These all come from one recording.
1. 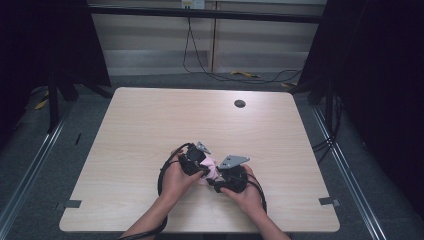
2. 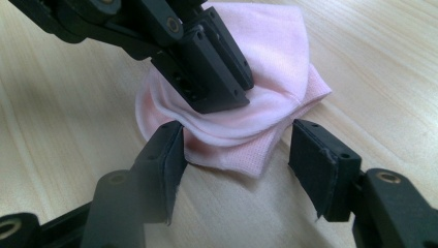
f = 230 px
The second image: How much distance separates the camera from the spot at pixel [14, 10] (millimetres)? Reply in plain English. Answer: The spot at pixel [14, 10] sits about 176 millimeters away.
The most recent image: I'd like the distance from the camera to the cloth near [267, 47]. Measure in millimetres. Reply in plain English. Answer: The cloth near [267, 47] sits about 113 millimeters away.
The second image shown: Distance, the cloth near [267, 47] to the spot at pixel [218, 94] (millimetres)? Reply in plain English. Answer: Best guess: 44 millimeters.
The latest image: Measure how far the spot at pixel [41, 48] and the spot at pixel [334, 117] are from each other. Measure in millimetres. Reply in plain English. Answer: The distance is about 195 millimeters.
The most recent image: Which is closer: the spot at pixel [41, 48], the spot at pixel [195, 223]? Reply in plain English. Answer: The spot at pixel [195, 223] is closer to the camera.
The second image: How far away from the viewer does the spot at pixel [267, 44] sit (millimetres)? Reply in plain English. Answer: Maybe 112 millimeters.
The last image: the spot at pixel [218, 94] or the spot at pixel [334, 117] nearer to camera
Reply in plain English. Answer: The spot at pixel [218, 94] is in front.
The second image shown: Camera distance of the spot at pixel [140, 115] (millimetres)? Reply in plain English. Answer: The spot at pixel [140, 115] sits about 115 millimeters away.
